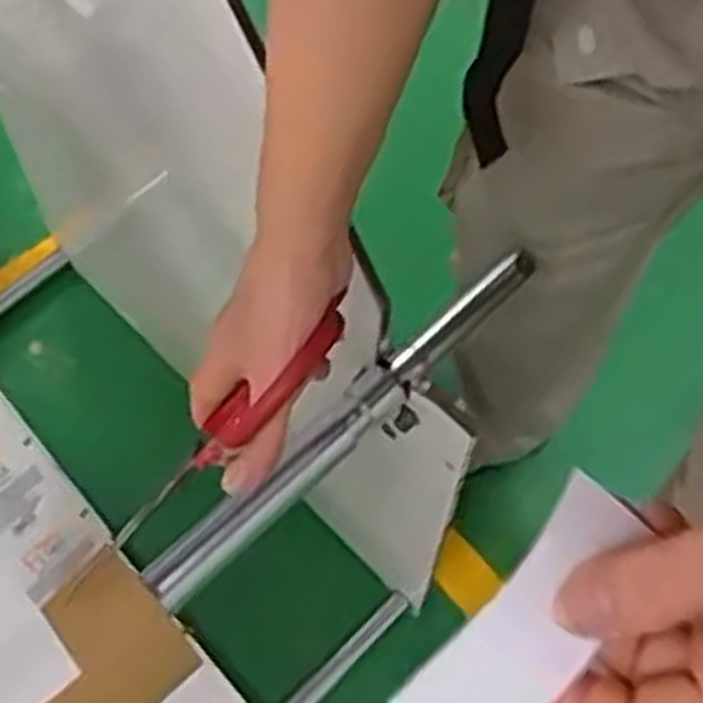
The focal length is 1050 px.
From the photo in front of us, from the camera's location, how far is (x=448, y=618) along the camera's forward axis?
42.36 inches

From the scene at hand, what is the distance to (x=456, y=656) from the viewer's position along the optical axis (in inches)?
12.41

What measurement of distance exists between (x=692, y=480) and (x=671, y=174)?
208mm

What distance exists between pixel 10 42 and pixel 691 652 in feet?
3.807

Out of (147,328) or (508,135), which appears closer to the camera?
(508,135)

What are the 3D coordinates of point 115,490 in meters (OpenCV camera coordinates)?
(-0.284, 0.166, 1.262)

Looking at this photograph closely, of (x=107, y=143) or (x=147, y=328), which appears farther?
(x=107, y=143)

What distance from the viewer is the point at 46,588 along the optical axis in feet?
1.992

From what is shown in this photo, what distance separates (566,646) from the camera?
0.314m

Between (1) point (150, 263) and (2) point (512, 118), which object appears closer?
(2) point (512, 118)

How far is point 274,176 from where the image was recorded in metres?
0.455

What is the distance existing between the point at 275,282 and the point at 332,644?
0.682 m

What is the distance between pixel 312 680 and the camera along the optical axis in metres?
1.057

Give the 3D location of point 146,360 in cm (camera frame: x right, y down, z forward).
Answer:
(-25.5, 1.1, 129.2)

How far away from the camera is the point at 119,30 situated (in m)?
1.303

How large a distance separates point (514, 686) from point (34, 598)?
36.8 centimetres

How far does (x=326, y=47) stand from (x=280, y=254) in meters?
0.095

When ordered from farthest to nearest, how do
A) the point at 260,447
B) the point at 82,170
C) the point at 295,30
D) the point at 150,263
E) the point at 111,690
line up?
the point at 82,170
the point at 150,263
the point at 111,690
the point at 260,447
the point at 295,30

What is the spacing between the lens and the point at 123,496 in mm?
1261

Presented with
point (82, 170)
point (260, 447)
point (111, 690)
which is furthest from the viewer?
point (82, 170)

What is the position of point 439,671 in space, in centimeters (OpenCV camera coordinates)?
(2.5, 9.2, 31.4)

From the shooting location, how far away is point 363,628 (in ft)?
3.535

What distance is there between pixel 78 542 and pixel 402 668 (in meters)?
0.540
